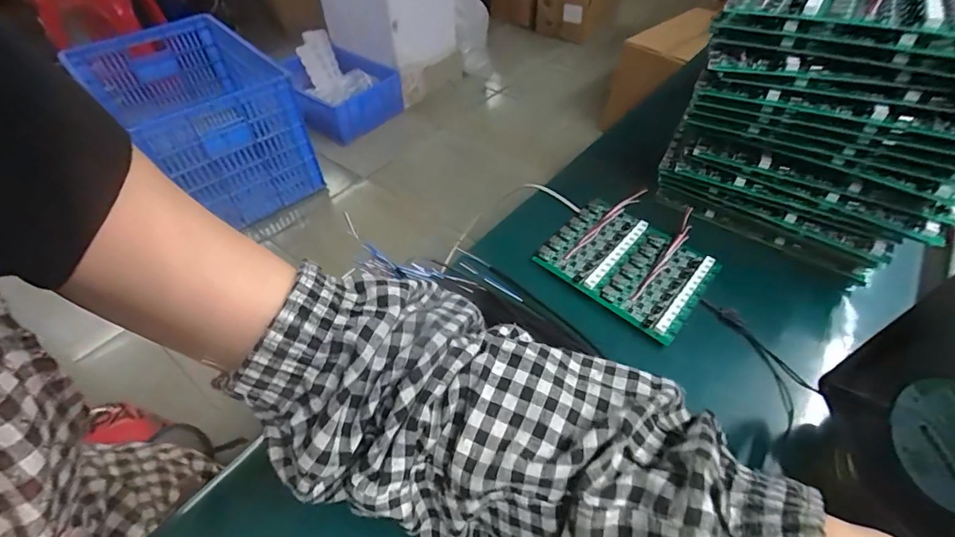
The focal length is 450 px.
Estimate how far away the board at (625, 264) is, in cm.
37.7
